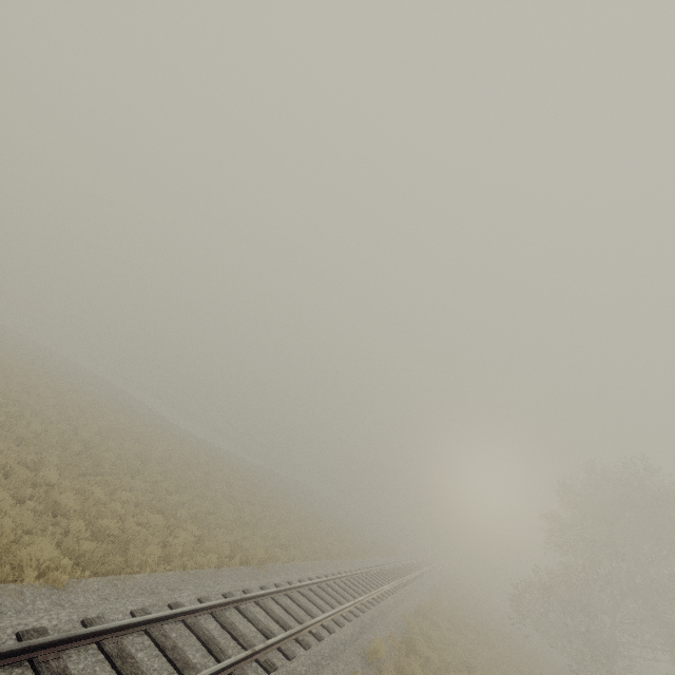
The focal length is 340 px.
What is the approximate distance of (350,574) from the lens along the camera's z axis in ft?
60.6

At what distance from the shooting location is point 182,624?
24.3 feet

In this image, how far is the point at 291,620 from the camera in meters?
10.3

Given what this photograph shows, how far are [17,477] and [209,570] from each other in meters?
6.60

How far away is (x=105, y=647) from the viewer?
571cm

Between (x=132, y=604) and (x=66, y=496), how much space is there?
5.09 metres

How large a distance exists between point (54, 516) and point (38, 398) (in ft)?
44.2

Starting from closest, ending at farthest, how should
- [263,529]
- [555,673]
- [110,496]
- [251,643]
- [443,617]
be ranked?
[251,643] < [110,496] < [263,529] < [443,617] < [555,673]

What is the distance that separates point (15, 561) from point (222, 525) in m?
10.7

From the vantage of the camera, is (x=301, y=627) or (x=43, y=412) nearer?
(x=301, y=627)

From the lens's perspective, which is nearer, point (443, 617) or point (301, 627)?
point (301, 627)

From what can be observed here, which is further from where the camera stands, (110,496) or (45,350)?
(45,350)

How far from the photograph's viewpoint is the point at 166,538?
1169 centimetres

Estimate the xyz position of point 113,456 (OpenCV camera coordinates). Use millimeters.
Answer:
(-11113, 5883, 16734)

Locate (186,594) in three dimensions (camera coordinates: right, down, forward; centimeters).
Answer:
(-387, 657, 864)

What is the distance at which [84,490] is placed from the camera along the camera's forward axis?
40.7 feet

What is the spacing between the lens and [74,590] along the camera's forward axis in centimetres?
687

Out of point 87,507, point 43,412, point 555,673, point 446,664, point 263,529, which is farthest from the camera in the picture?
point 555,673

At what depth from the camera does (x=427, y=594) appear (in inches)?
1112
